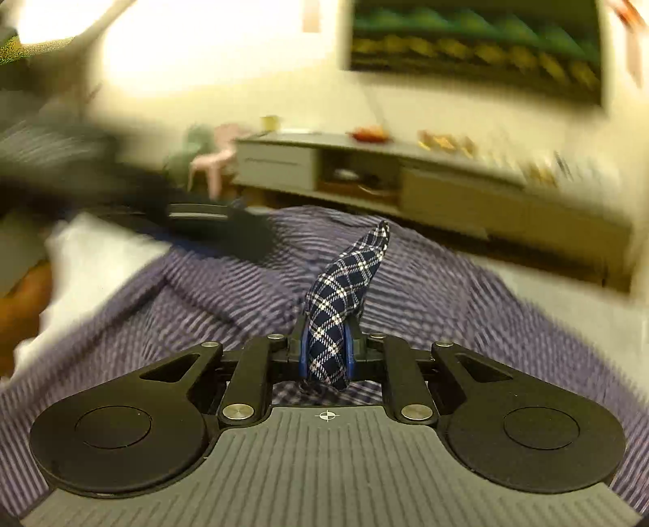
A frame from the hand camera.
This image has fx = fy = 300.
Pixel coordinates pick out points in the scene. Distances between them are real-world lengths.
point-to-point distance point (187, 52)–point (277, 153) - 1.55 metres
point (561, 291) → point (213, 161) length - 2.13 metres
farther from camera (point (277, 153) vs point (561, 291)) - Point (277, 153)
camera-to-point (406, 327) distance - 0.26 metres
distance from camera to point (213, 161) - 1.95 metres
